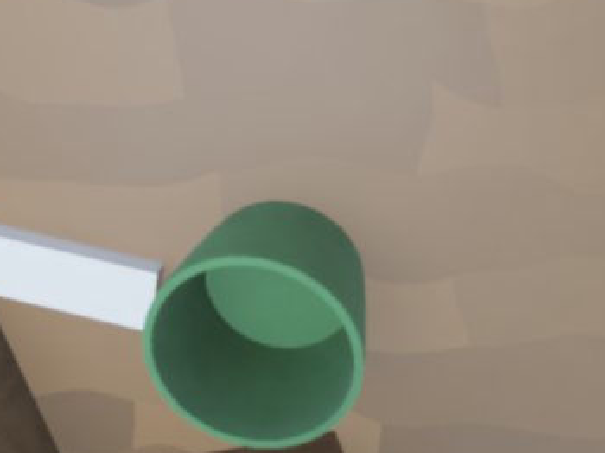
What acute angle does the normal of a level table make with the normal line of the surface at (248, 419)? 87 degrees.
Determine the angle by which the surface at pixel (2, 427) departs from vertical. 0 degrees.
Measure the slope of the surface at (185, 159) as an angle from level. 0 degrees.
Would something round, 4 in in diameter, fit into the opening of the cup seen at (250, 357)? No.
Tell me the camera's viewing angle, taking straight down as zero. 26 degrees.
